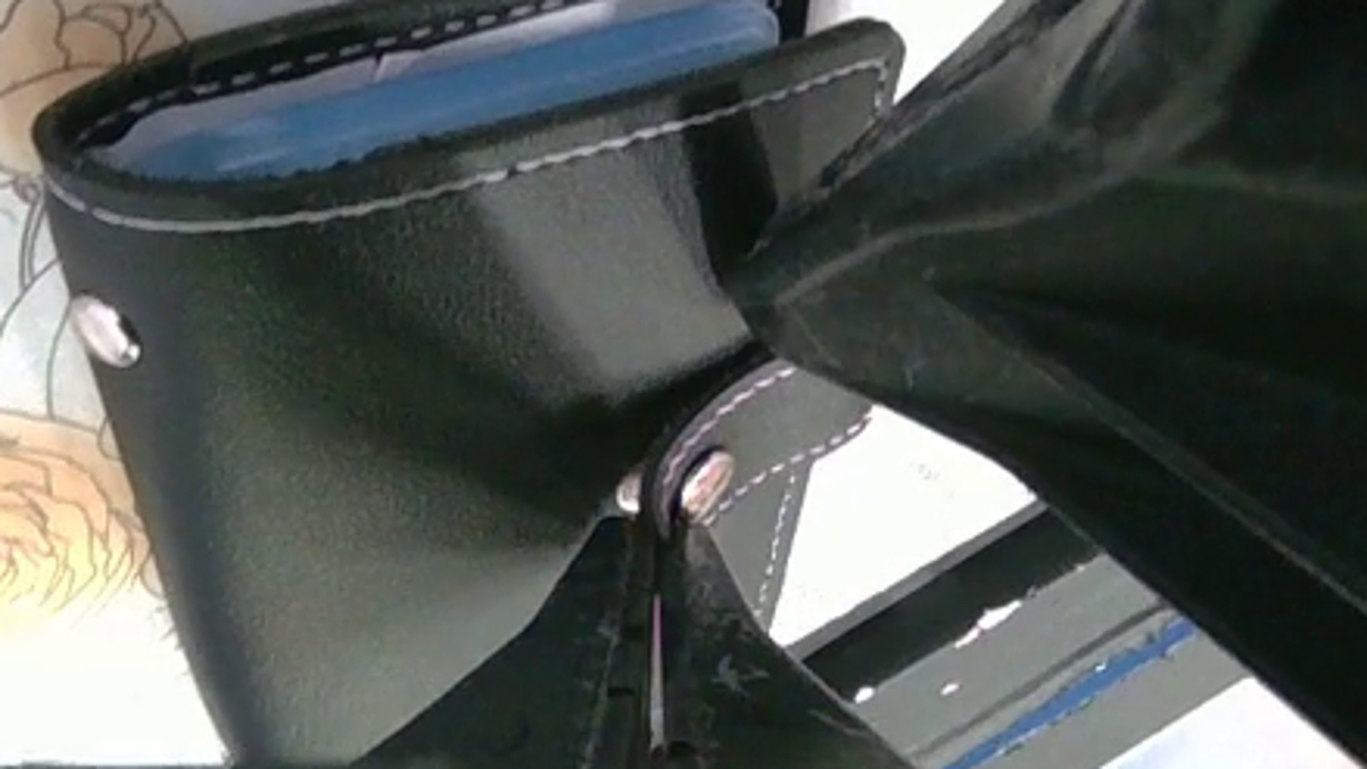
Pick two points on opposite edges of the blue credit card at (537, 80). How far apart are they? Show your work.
True span ≈ 5.9 cm
Edge pixels: (118, 164), (778, 33)
Span in pixels = sqrt((778 - 118)^2 + (164 - 33)^2) = 673 px
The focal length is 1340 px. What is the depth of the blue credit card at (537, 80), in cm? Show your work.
Depth = focal length * true span / span in pixels = 1340 * 5.9 / 673 = 11.7 cm
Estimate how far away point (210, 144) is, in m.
0.106
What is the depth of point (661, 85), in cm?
11.8
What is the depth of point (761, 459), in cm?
15.6
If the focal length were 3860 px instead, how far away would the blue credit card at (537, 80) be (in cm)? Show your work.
Depth = focal length * true span / span in pixels = 3860 * 5.9 / 673 = 33.8 cm
